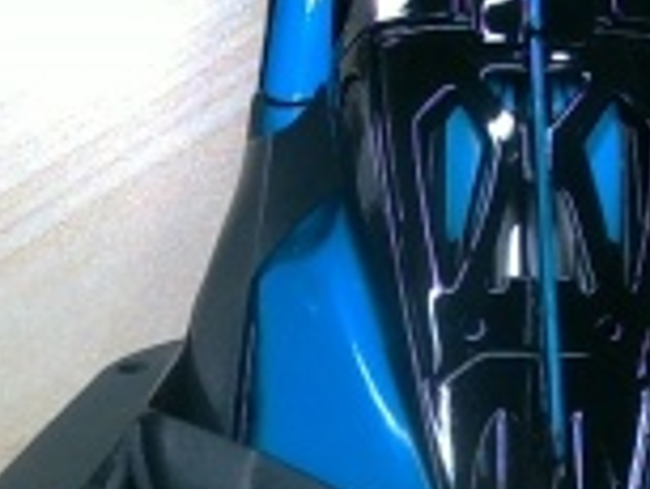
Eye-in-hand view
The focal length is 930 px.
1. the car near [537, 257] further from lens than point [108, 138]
no
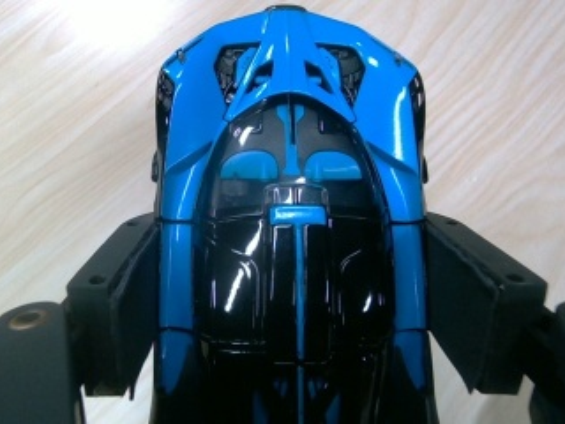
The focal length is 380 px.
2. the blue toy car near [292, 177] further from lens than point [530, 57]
no
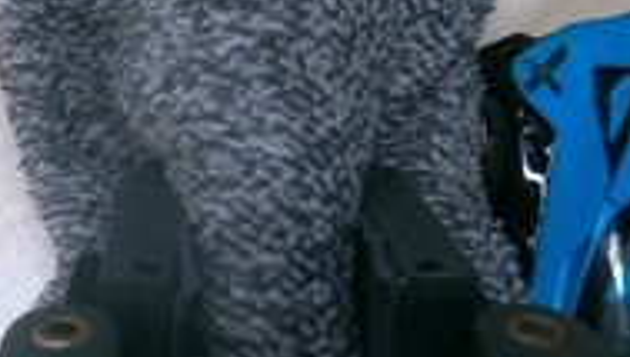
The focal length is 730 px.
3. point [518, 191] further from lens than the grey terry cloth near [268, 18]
yes
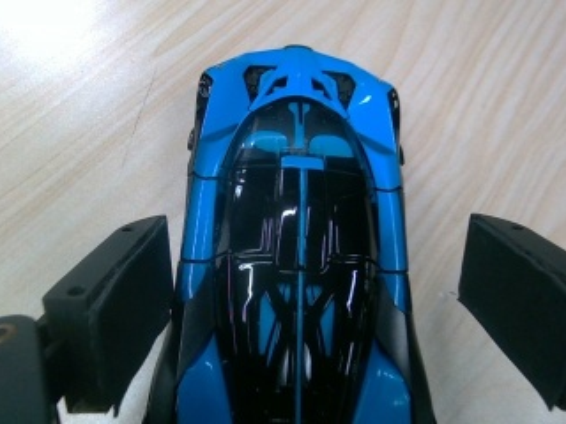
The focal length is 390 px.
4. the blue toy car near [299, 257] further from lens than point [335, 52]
no
